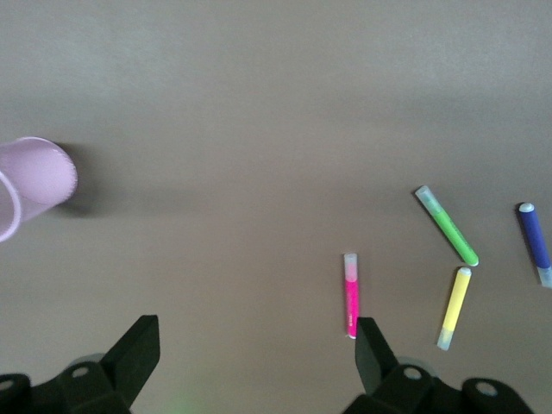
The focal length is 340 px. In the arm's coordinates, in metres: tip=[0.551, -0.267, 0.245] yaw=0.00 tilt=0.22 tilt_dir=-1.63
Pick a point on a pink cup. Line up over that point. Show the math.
Pink cup: pixel (34, 177)
Where the gripper would land: (272, 198)
Error right in the picture ≈ -0.233 m
Error up in the picture ≈ 0.045 m
Picture right, in the arm's axes = (cos(yaw), sin(yaw)) = (cos(0.00), sin(0.00)) = (1.000, 0.000)
Picture up, in the arm's axes = (-sin(yaw), cos(yaw)) = (0.000, 1.000)
Move = error right * picture right + error up * picture up = -0.233 * (1.000, 0.000) + 0.045 * (0.000, 1.000) = (-0.233, 0.045) m
Target = tip + move = (0.551, -0.267) + (-0.233, 0.045) = (0.318, -0.222) m
Distance to move = sqrt((-0.233)^2 + 0.045^2) = 0.237 m
Lined up already (within 0.02 m)? 0.237 >= 0.02, so no
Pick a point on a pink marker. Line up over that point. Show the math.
Pink marker: pixel (352, 297)
Where the gripper would land: (272, 198)
Error right in the picture ≈ 0.103 m
Error up in the picture ≈ -0.140 m
Picture right, in the arm's axes = (cos(yaw), sin(yaw)) = (cos(0.00), sin(0.00)) = (1.000, 0.000)
Picture up, in the arm's axes = (-sin(yaw), cos(yaw)) = (0.000, 1.000)
Move = error right * picture right + error up * picture up = 0.103 * (1.000, 0.000) + (-0.140) * (0.000, 1.000) = (0.103, -0.140) m
Target = tip + move = (0.551, -0.267) + (0.103, -0.140) = (0.654, -0.407) m
Distance to move = sqrt(0.103^2 + (-0.140)^2) = 0.174 m
Lined up already (within 0.02 m)? 0.174 >= 0.02, so no
